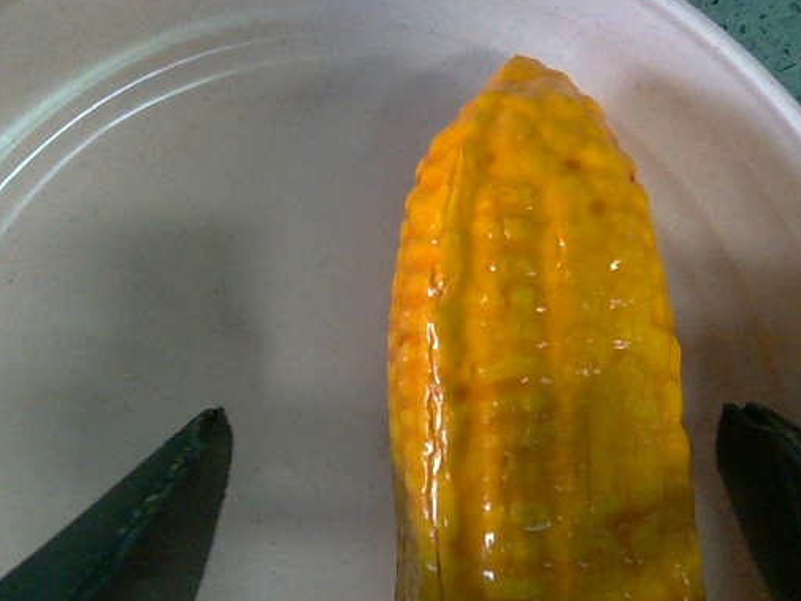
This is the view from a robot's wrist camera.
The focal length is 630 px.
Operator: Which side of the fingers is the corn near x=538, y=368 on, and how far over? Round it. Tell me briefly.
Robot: Maybe 1 centimeter right.
